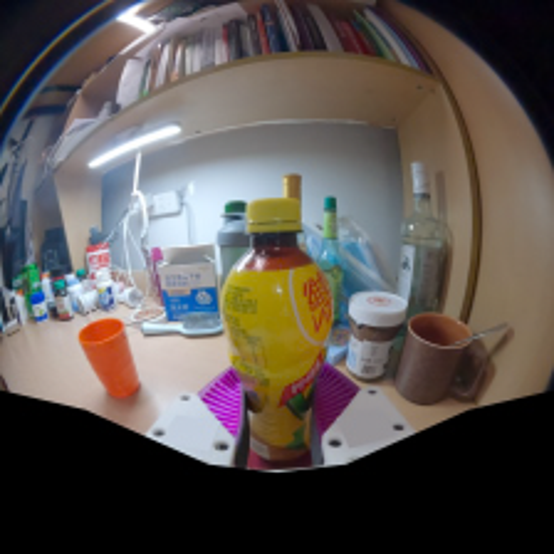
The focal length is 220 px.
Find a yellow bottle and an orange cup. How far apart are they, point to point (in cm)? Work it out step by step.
Yellow bottle: pixel (278, 305), depth ≈ 8.9 cm
Orange cup: pixel (105, 342), depth ≈ 17.3 cm
Offset in the image plane ≈ 20.5 cm
Depth offset = 17.3 − 8.9 = 8.4 cm
Distance = √(offset in the image plane² + depth offset²) = √(20.5² + 8.4²) = 22.2 cm
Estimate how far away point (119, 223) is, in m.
0.57
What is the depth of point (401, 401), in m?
0.20
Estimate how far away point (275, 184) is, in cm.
58.5
